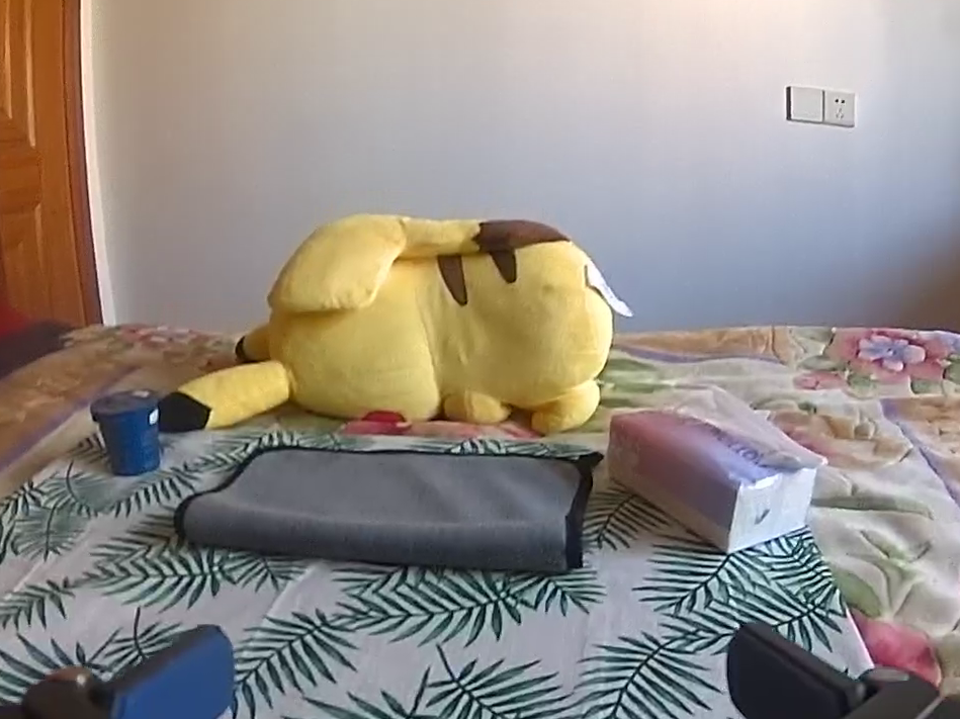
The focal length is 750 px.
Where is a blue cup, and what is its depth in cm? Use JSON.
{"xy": [128, 418], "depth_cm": 59.5}
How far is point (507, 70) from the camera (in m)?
1.532
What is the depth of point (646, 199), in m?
1.600
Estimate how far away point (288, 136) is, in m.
1.657
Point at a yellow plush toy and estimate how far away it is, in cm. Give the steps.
Position in the image: (477, 322)
Edges: (395, 412), (396, 217)
Span in the image = √((396 − 395)² + (412 − 217)²) = 195 px
Physical span ≈ 20.8 cm
Distance from the camera = focal length × physical span ÷ span in the image = 750 × 20.8 ÷ 195 = 80.0 cm
